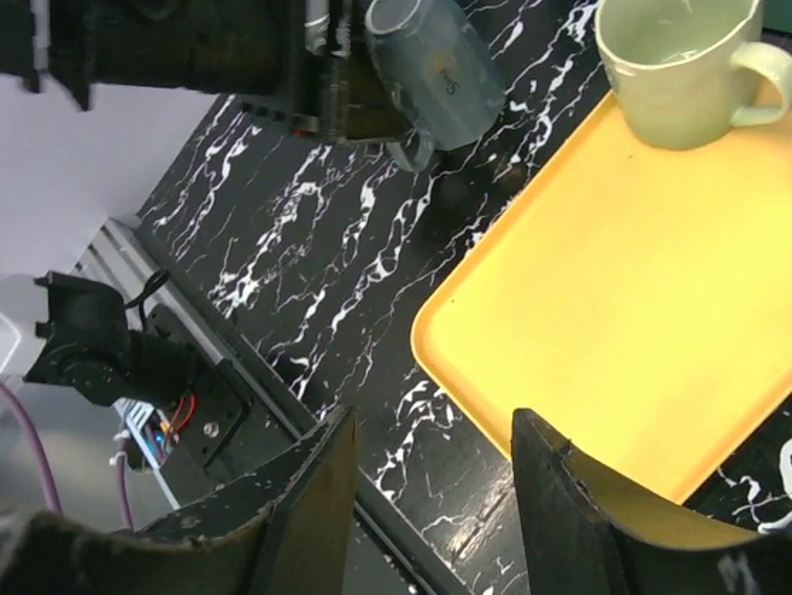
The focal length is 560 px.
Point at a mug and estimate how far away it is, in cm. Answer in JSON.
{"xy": [682, 70], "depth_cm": 29.8}
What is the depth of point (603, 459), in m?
0.340
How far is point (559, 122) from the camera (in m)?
0.428
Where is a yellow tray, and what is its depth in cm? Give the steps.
Pixel: (653, 294)
Endpoints: (540, 173), (777, 404)
Span in the image = sqrt((777 - 540)^2 + (404 - 173)^2) = 331 px
True span: about 22.2 cm
Depth = focal length * true span / span in the image = 560 * 22.2 / 331 = 37.6 cm
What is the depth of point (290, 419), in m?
0.472
